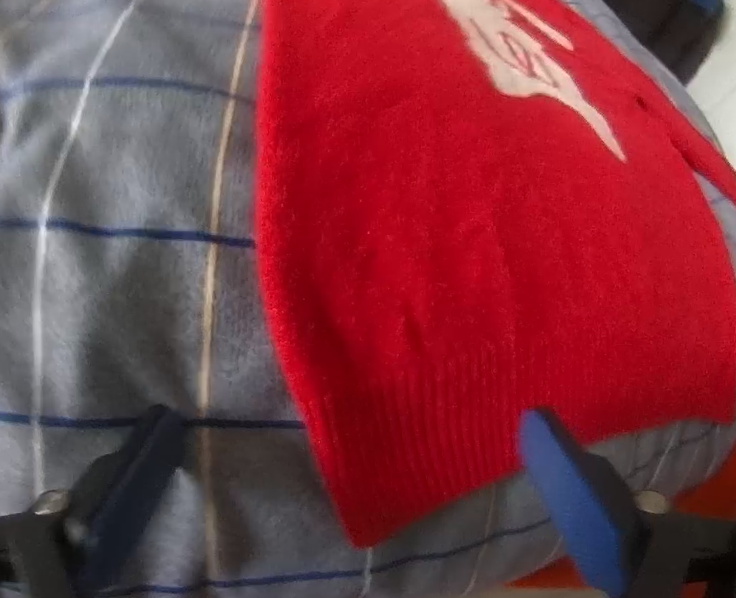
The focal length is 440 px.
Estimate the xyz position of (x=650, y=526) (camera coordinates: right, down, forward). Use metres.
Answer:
(0.051, 0.041, 0.060)

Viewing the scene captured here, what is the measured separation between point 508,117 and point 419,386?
0.131 meters

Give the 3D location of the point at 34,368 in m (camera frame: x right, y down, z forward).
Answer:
(-0.078, 0.017, 0.082)

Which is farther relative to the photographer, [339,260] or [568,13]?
[568,13]

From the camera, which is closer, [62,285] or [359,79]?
[62,285]

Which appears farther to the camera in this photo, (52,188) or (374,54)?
(374,54)

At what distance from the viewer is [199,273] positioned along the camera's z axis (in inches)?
4.11

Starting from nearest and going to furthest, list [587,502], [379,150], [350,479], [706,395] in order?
1. [587,502]
2. [350,479]
3. [379,150]
4. [706,395]

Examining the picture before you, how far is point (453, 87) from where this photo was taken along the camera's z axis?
0.556ft

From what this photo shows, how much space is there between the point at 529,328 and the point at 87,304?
0.126m

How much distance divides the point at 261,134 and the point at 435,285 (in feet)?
0.222

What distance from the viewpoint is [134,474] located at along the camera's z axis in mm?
73

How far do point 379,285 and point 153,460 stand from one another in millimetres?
72

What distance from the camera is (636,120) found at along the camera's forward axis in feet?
0.918

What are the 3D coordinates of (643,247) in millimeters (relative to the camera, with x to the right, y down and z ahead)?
(135, -24, 186)

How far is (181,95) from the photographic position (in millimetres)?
116

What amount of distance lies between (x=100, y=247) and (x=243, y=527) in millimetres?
79

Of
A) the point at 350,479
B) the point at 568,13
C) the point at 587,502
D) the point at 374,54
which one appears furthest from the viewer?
the point at 568,13

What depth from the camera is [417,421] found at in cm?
11.5

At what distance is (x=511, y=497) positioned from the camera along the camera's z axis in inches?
5.32

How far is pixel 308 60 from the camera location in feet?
0.455

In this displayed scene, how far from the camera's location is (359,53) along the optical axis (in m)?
0.152

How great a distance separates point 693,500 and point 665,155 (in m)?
0.255
